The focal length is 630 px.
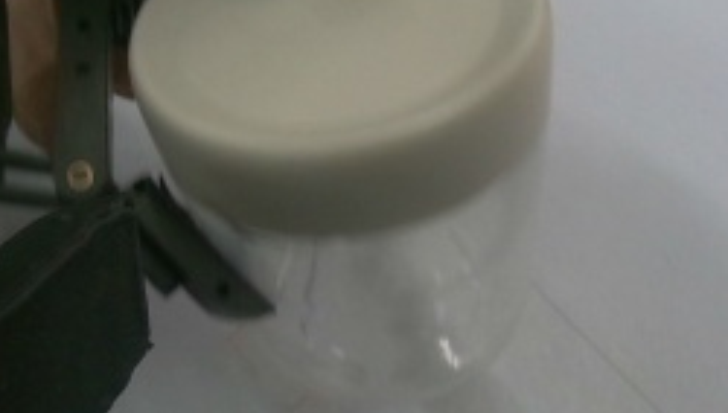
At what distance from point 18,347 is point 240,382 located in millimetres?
200

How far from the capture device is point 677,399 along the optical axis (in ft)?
0.738

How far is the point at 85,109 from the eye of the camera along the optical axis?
132 millimetres

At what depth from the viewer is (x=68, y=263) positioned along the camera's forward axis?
71 millimetres

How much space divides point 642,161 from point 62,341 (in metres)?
0.282

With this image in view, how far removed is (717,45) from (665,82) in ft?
0.152

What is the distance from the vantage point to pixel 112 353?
79mm

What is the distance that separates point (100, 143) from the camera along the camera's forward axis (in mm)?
131

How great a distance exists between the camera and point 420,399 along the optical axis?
23.9 cm

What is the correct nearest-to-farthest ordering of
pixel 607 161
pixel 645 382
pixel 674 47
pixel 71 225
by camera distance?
1. pixel 71 225
2. pixel 645 382
3. pixel 607 161
4. pixel 674 47

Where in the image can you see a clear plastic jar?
(394, 309)

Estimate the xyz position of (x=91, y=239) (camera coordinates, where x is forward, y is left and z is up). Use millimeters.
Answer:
(75, 32, -4)

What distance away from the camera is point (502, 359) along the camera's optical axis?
0.244m

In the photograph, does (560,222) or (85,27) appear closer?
(85,27)

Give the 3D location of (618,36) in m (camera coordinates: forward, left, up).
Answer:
(0.354, -0.148, 0.099)

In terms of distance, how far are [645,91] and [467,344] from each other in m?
0.175

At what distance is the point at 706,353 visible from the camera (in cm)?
23.4

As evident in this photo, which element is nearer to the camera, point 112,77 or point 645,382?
point 112,77

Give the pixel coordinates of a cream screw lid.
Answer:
[345,65]
